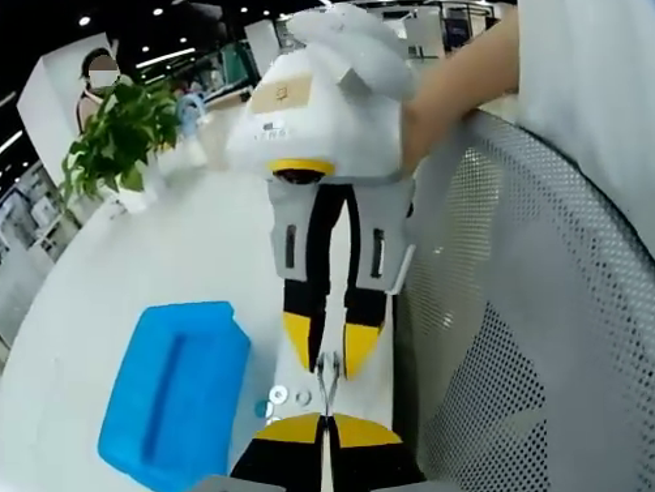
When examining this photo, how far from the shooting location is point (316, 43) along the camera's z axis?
0.280 feet

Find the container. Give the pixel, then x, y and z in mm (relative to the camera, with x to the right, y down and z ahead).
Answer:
(174, 390), at (-158, 142, 219)

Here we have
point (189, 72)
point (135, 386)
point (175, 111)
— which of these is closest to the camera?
point (135, 386)

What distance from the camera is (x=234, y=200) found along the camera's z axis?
47.7 centimetres

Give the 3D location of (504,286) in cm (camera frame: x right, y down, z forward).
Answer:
(11.5, 2.3, 15.1)

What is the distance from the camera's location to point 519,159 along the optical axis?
0.144m

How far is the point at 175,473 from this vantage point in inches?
6.00

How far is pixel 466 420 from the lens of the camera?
0.138 m

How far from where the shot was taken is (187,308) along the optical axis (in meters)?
0.234

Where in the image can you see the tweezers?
[328,390]

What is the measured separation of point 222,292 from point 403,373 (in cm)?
22.2

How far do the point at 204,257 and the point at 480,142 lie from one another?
1.201ft

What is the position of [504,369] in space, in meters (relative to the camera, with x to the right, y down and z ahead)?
(0.108, 0.071, 0.129)

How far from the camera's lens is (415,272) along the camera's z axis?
264 millimetres

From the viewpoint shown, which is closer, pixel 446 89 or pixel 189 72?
pixel 446 89

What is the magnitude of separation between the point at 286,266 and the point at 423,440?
17.4 cm

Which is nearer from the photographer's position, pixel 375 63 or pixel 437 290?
pixel 375 63

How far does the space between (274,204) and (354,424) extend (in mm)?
131

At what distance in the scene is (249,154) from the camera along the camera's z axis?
9.7cm
